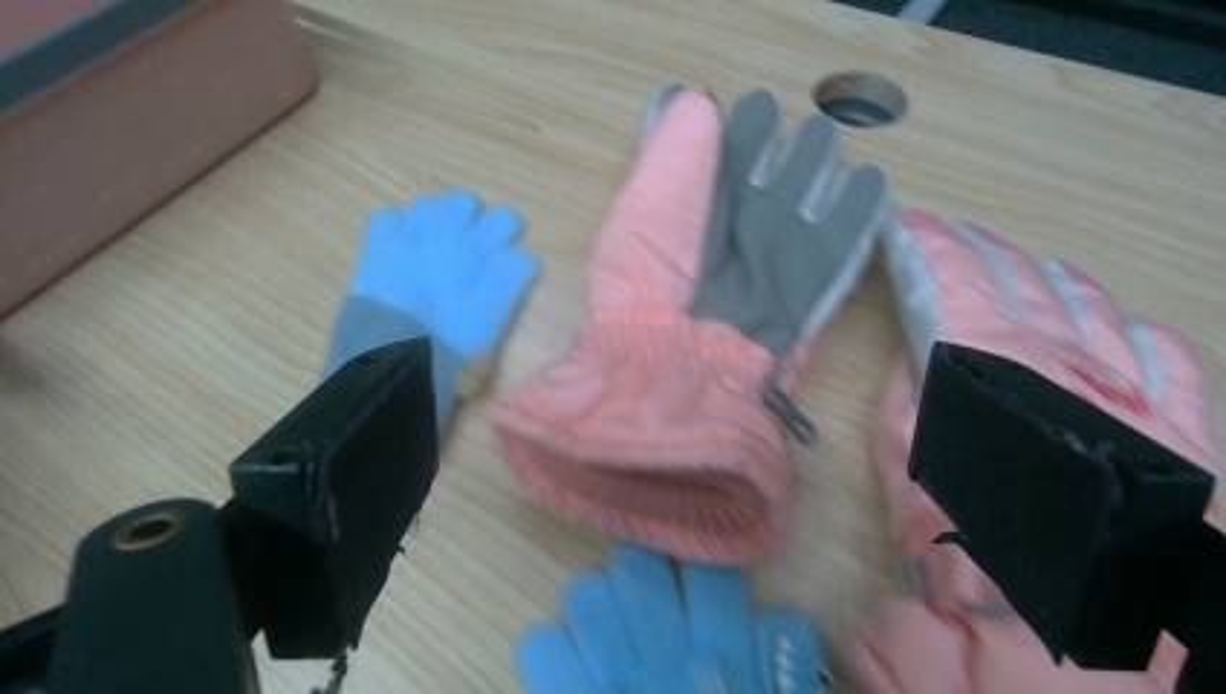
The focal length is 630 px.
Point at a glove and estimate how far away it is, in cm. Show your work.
Location: (660, 631)
Edge pixels: (565, 620), (811, 620)
Size in the image = 811 − 565 = 246 px
True size ≈ 7.6 cm
Distance from the camera = focal length × true size ÷ size in the image = 630 × 7.6 ÷ 246 = 19.5 cm
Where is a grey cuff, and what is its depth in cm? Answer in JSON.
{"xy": [371, 325], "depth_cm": 25.6}
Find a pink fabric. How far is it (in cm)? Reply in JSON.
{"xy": [640, 438], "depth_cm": 18.1}
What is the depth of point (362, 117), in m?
0.353
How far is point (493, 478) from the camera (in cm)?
22.9
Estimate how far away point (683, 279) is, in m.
0.222
